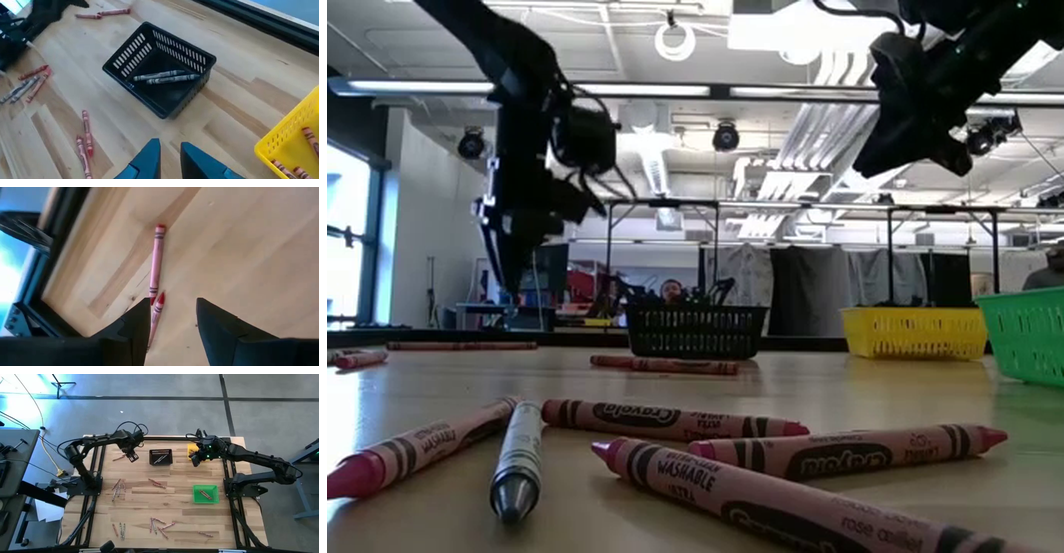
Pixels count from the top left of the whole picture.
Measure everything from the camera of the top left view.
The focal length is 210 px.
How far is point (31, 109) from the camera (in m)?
0.460
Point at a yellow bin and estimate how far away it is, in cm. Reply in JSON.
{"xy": [315, 149], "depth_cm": 24.1}
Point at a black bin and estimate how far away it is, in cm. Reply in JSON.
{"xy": [161, 68], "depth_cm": 37.2}
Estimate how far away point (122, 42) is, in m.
0.438
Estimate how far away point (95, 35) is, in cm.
47.9
